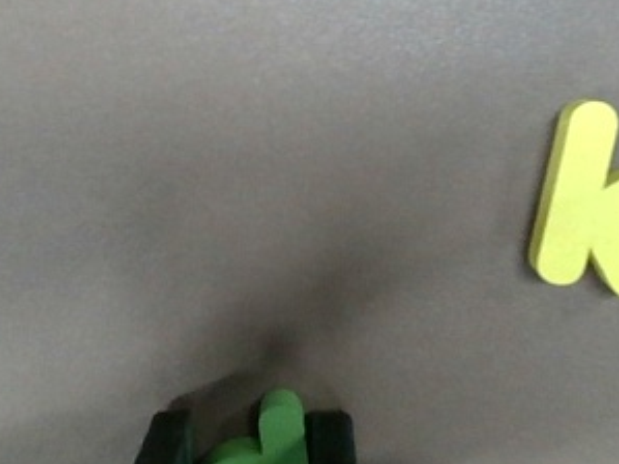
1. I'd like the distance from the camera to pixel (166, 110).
147 mm.
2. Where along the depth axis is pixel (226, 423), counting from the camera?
160 mm.
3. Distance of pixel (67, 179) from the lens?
150 mm.
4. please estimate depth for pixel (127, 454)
162 mm.
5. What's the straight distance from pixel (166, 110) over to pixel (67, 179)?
23 mm.
